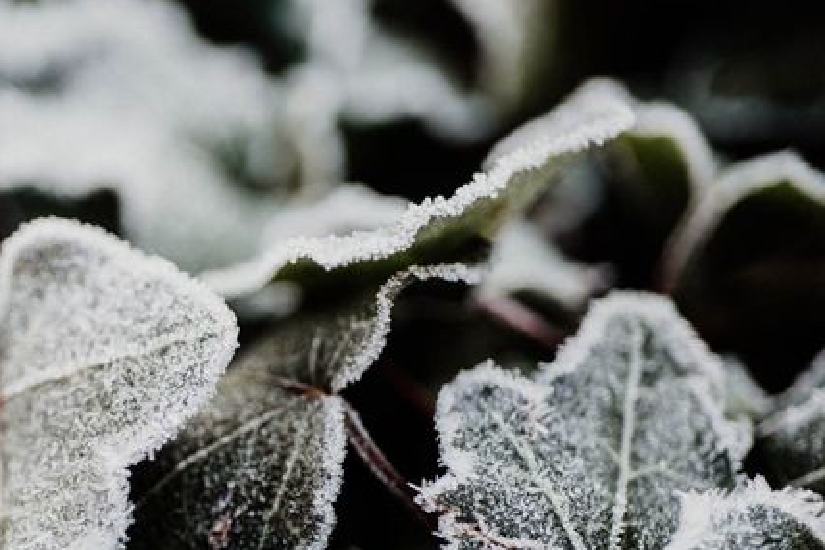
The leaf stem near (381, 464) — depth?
19.4 centimetres or so.
